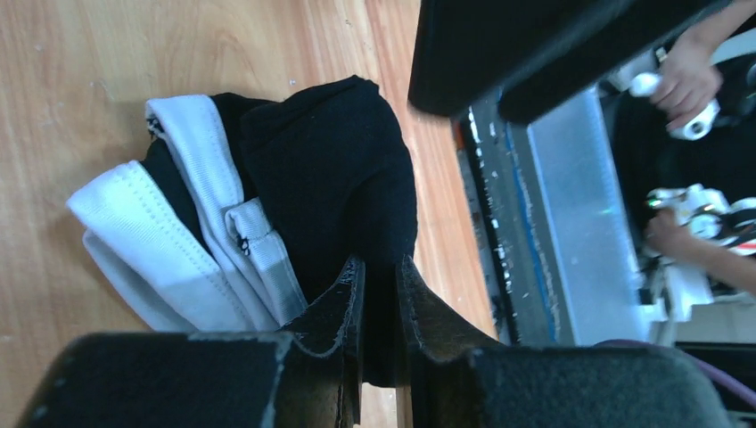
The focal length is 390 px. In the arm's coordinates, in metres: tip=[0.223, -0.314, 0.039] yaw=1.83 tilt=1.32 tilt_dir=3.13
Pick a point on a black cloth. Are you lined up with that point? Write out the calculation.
Black cloth: at (324, 149)
Where the gripper would land if lowered vertically: (327, 272)
Error right in the image ~ -0.039 m
Error up in the image ~ 0.030 m
Image right, in the arm's axes = (cos(yaw), sin(yaw)) = (cos(1.83), sin(1.83)) = (-0.256, 0.967)
Image up, in the arm's axes = (-sin(yaw), cos(yaw)) = (-0.967, -0.256)
Move = error right * image right + error up * image up = -0.039 * (-0.256, 0.967) + 0.030 * (-0.967, -0.256) = (-0.019, -0.045) m
Target = tip + move = (0.223, -0.314) + (-0.019, -0.045) = (0.204, -0.359) m
Length of the move = sqrt((-0.019)**2 + (-0.045)**2) = 0.049 m
Lined up (within 0.02 m)? 0.049 >= 0.02, so no
